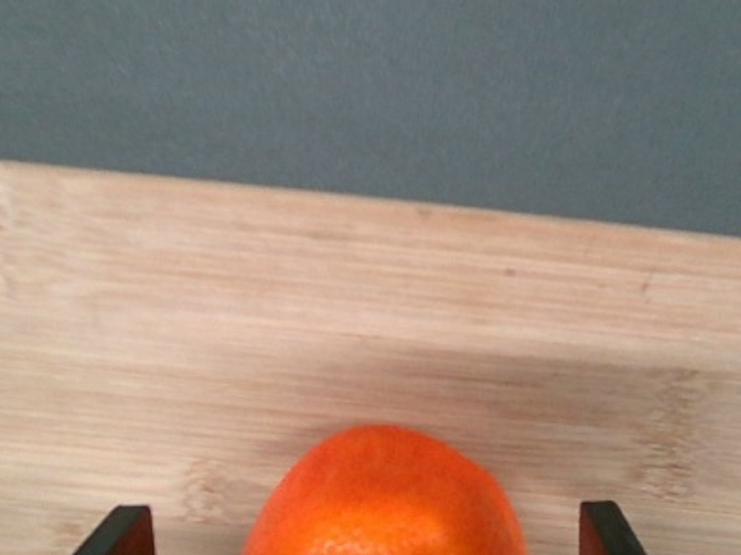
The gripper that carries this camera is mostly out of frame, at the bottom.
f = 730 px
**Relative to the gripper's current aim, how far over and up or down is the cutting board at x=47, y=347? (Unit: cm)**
Left 8.8 centimetres; up 4.0 centimetres

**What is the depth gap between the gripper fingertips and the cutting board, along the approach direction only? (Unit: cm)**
About 3.2 centimetres

